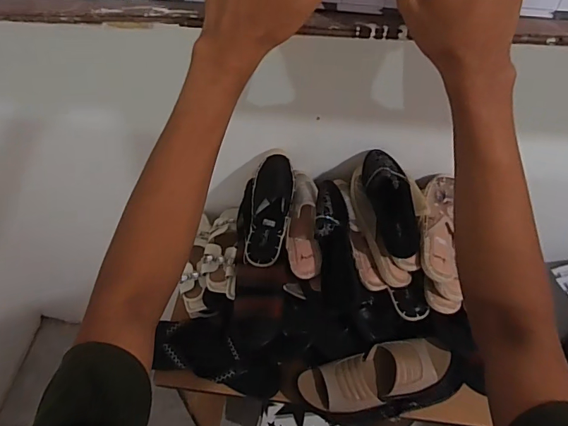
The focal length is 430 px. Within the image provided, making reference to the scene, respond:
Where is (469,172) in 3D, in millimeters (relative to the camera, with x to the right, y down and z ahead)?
(162, -36, 379)

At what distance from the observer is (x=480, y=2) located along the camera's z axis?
0.31m

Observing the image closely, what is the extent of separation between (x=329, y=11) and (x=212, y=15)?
11.4 centimetres

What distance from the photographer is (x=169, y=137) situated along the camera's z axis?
36.5cm

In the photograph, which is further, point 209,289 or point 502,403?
point 209,289

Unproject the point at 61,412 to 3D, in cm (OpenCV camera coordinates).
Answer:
(-16.1, 14.4, 30.3)

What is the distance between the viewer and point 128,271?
367mm

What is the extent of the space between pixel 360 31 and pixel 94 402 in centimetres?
37.6

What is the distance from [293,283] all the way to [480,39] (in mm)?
633

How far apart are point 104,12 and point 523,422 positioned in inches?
19.61

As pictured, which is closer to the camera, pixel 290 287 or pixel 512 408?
pixel 512 408

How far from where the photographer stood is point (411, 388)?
82.2 cm

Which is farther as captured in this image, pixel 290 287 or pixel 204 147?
pixel 290 287

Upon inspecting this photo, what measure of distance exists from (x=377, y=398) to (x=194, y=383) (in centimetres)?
38.7

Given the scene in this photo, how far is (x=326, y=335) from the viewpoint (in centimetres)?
91.0

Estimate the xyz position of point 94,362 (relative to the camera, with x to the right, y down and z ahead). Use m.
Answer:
(-0.149, 0.117, 0.330)

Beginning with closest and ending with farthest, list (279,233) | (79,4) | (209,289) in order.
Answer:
(79,4) → (279,233) → (209,289)

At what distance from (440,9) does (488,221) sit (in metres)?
0.18

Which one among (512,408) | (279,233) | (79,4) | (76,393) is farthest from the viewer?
(279,233)

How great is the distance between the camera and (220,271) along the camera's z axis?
95.7 cm

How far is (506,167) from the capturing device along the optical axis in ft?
1.20

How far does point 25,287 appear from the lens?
5.533ft

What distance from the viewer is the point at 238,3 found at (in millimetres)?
325
